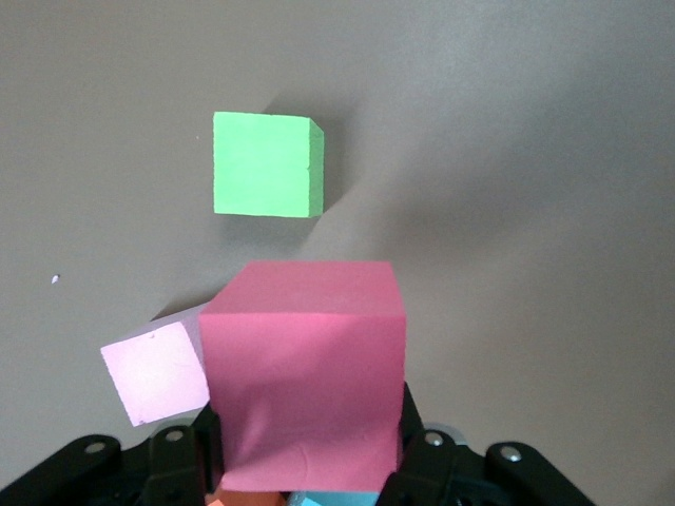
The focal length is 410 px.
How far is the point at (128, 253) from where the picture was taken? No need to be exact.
13 inches

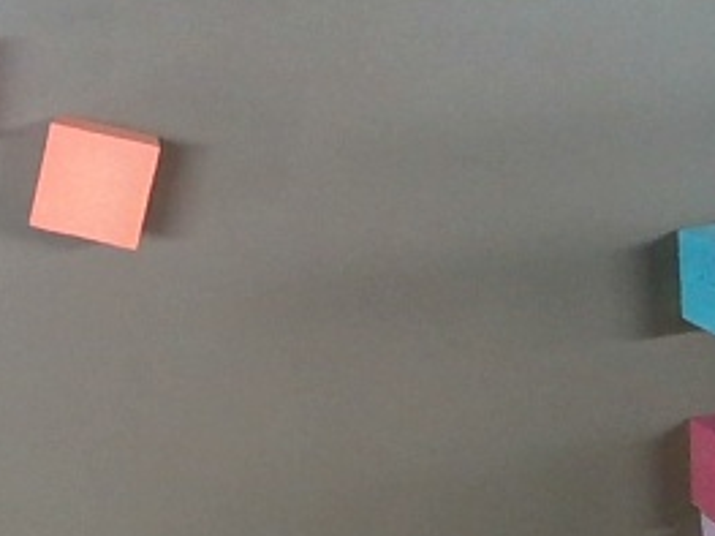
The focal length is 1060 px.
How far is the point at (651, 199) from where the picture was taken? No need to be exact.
28 inches

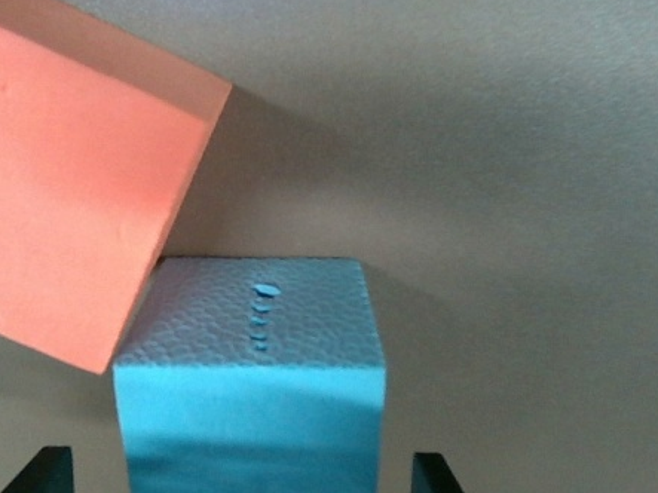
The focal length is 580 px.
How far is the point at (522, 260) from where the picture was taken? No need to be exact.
7 inches

